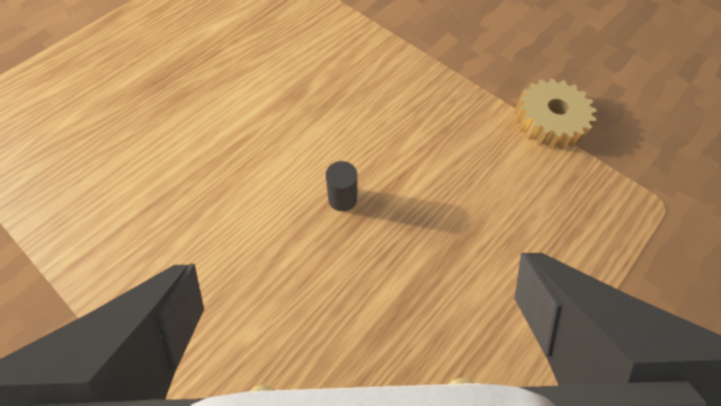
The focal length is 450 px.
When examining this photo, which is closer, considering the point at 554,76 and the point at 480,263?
the point at 480,263

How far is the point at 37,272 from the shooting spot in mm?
236

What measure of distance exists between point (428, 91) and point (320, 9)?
0.110m

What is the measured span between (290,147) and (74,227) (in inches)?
5.01

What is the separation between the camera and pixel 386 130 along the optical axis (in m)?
0.283

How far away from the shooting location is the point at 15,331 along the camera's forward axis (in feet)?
0.727

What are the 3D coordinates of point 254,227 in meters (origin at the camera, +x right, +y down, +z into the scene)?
(-0.059, 0.013, 0.250)

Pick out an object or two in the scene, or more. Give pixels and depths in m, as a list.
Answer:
- cap (341, 185): 0.232 m
- gear (550, 123): 0.270 m

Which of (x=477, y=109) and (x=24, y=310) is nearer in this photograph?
(x=24, y=310)

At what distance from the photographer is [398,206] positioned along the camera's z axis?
0.843 ft

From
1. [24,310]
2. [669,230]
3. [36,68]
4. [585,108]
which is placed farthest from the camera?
[36,68]

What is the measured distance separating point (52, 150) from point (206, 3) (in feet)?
0.501

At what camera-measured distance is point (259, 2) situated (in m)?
0.340

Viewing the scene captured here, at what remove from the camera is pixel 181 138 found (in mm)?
278

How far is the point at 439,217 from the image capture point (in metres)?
0.254

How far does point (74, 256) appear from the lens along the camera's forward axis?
240 mm

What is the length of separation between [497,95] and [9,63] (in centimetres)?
33.2

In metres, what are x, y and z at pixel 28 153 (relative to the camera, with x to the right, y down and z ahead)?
(-0.201, -0.030, 0.271)
